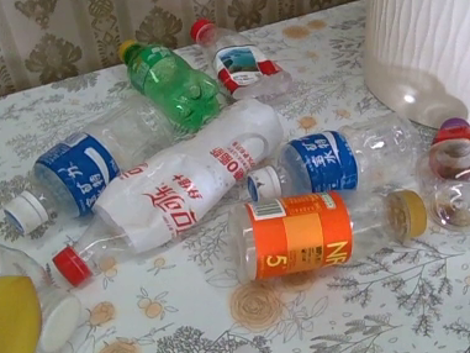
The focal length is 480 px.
**Question:** I'm trying to figure out which is farther from the gripper's fingertips, the blue-capped bottle at (374, 154) or the green-labelled bottle at (181, 90). Which is it?
**Answer:** the green-labelled bottle

**Question:** Which horizontal direction in the frame leads the red cap at (72, 267) to the green-labelled bottle at (181, 90)?
**Answer:** right

**Question:** Toward the red cap at (72, 267), does the green-labelled bottle at (181, 90) need to move up or down in the image?
**Answer:** down

